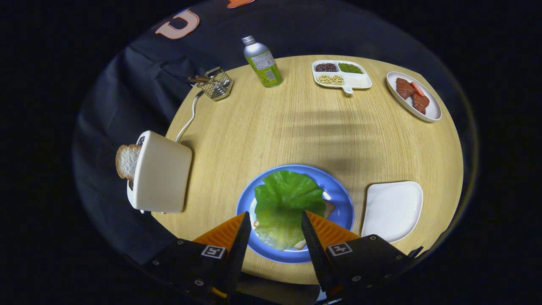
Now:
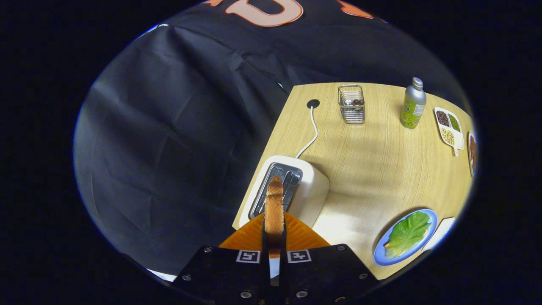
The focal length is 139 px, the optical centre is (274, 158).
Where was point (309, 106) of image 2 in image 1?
[196, 96]
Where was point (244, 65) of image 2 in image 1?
[161, 73]
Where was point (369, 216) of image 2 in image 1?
[226, 180]
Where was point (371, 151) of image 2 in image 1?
[228, 117]
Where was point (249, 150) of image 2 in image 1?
hidden
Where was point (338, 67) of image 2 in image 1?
[232, 58]
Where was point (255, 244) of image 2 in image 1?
on the gripper
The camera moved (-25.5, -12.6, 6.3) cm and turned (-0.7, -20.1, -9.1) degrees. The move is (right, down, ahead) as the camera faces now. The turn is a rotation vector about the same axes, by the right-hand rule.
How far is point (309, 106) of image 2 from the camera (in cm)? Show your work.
Same point in image 1: (196, 96)
Lens distortion: too large to triangulate
Depth by eye ~ 52.7 cm
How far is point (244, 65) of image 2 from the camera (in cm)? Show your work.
Same point in image 1: (161, 73)
Lens distortion: too large to triangulate
Depth by eye ~ 64.4 cm
